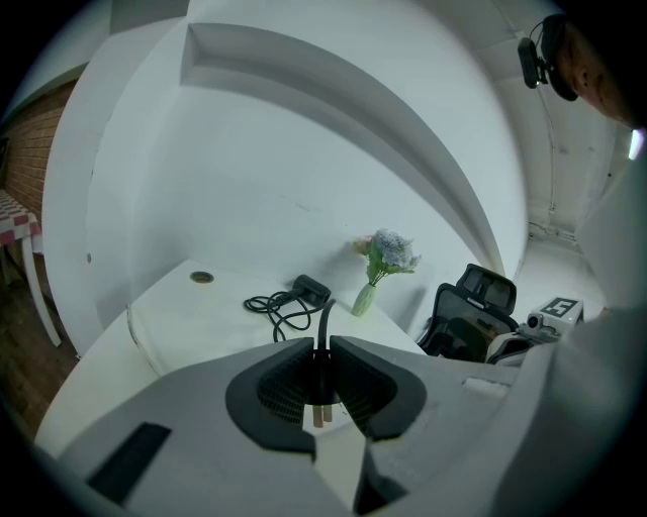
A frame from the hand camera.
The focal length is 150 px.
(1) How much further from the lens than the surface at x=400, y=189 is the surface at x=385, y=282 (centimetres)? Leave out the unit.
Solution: 12.9
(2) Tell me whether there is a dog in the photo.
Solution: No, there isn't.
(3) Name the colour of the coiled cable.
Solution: Black.
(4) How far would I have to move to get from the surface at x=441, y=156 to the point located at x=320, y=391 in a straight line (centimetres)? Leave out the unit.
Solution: 84.6
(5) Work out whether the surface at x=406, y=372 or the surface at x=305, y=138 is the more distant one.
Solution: surface at x=305, y=138
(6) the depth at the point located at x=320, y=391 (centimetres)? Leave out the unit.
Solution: 9.2
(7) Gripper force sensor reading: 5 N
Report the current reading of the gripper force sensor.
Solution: The gripper force sensor reads 5 N.
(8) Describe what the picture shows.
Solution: A fisheye view over a gripper shows a white table against a white wall, with a vase of flowers and a black device with a coiled cable on it, a black mesh chair to the right, and part of a person wearing a headset at the top right.
